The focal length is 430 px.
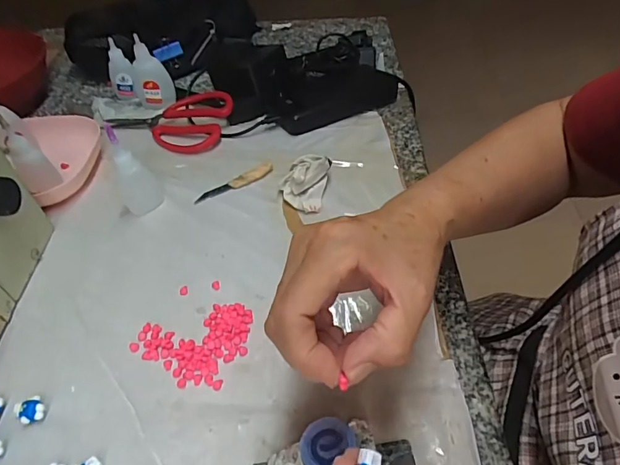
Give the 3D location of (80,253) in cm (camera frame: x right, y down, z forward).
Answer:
(-20.4, 1.9, 39.0)

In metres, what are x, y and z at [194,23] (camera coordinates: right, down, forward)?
(-0.189, -0.342, 0.715)

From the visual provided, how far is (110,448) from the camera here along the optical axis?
0.906 feet

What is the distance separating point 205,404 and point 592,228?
0.280 metres

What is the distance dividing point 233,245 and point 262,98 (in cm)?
21.9

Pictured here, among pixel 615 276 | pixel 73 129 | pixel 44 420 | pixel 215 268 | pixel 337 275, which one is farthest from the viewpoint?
pixel 73 129

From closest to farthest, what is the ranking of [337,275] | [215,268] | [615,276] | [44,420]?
1. [337,275]
2. [615,276]
3. [44,420]
4. [215,268]

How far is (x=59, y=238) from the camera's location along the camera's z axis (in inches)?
15.94

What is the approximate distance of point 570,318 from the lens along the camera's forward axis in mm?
260

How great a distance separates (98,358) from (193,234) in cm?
12.9

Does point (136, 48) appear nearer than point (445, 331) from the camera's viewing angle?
No

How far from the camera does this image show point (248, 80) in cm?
51.6

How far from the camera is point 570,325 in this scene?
25.7 cm

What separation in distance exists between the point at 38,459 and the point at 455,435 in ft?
0.863

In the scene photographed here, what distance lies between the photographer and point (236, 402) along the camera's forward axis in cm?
29.7

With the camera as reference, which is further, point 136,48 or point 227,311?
point 136,48

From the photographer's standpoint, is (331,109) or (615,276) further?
(331,109)

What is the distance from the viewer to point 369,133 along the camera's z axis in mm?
505

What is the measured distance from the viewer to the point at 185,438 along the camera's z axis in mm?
279

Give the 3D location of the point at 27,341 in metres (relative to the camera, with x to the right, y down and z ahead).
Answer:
(-0.213, 0.082, 0.333)

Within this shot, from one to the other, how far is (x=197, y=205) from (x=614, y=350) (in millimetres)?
346

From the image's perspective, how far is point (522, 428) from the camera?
0.314 m

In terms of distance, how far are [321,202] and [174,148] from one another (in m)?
0.192
